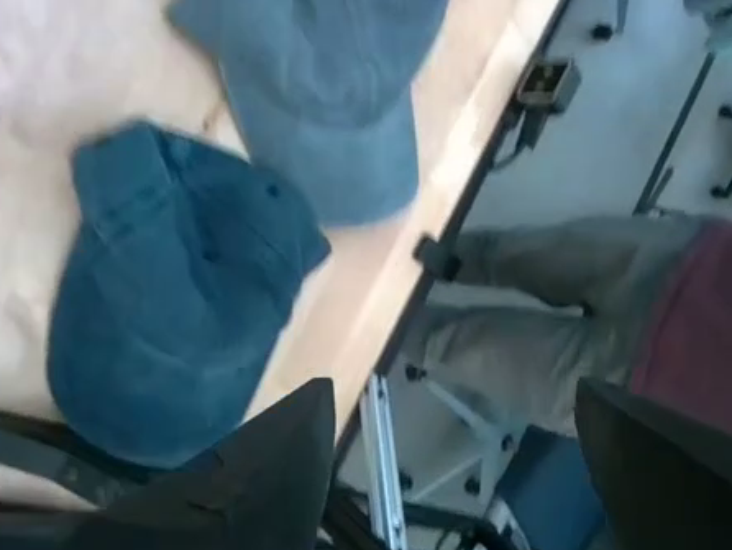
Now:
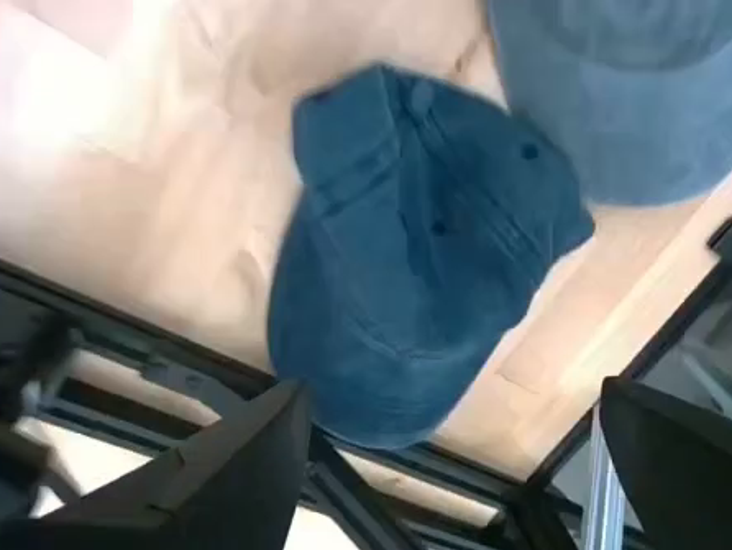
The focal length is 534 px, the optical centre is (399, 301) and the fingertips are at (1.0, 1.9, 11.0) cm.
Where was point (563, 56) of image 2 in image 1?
[285, 118]
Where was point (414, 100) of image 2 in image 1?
[175, 151]
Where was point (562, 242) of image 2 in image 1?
[308, 260]
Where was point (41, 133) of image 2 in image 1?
out of view
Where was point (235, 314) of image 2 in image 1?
[11, 355]
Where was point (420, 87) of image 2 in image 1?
[179, 141]
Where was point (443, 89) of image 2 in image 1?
[196, 143]
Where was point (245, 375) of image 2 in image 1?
[26, 422]
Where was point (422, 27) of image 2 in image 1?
[172, 91]
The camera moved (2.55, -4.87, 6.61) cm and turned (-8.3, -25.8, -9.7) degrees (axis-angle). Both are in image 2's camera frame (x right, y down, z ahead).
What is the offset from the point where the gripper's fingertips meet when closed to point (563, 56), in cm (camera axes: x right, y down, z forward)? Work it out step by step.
Same point in image 1: (285, 118)
Lens distortion: small
Corrected for the turn = (285, 118) rotated by (8.3, 25.8, 9.7) degrees = (573, 24)
Parallax in y = 24 - 56 = -32 px
Pixels from centre = 24 - 301 = -277 px
Depth = (focal length × move down - pixels from centre × move ahead) / parallax = (534 × (-4.87) - (-277) × 6.61) / (-32) = (-2600.58 - (-1830.97)) / (-32) = -769.61 / (-32) = 24.1 cm
Right of the camera ≈ 7.5 cm
Down from the camera ≈ -11.2 cm
From the fingertips = (right, down, depth) - fingertips = (7.5, -11.2, 24.1) - (1.0, 1.9, 11.0) = (6.5, -13.1, 13.1) cm
Between the fingers? no
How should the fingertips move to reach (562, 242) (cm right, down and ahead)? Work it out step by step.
Same point in image 1: (308, 260)
Lens distortion: small
Corrected for the turn = (308, 260) rotated by (8.3, 25.8, 9.7) degrees = (569, 183)
Parallax in y = 183 - 242 = -59 px
Pixels from centre = 183 - 301 = -118 px
Depth = (focal length × move down - pixels from centre × move ahead) / parallax = (534 × (-4.87) - (-118) × 6.61) / (-59) = (-2600.58 - (-779.98)) / (-59) = -1820.6 / (-59) = 30.9 cm
Right of the camera = (x - centre x) × depth / focal length = (562 - 399) × 30.9 / 534 = 9.4 cm
Down from the camera = (y - centre y) × depth / focal length = (242 - 301) × 30.9 / 534 = -3.4 cm
From the fingertips = (right, down, depth) - fingertips = (9.4, -3.4, 30.9) - (1.0, 1.9, 11.0) = (8.4, -5.3, 19.9) cm
Between the fingers? no
